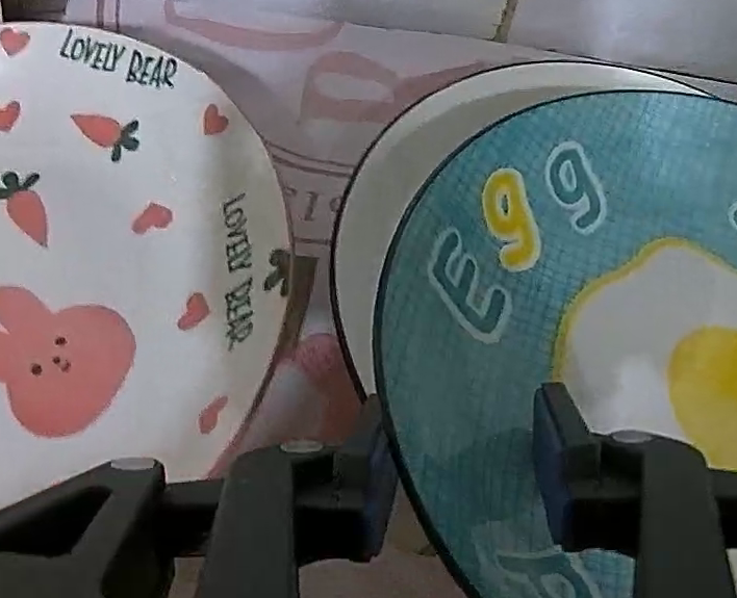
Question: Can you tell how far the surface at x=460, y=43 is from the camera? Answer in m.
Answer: 0.321 m

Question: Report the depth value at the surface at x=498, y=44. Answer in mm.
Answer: 323 mm

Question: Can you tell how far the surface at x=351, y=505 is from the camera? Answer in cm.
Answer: 9.8 cm

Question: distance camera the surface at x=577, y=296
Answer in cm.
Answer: 19.4 cm

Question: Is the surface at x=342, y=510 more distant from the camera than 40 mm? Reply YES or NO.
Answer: YES

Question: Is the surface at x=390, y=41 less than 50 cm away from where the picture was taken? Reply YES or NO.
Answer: YES

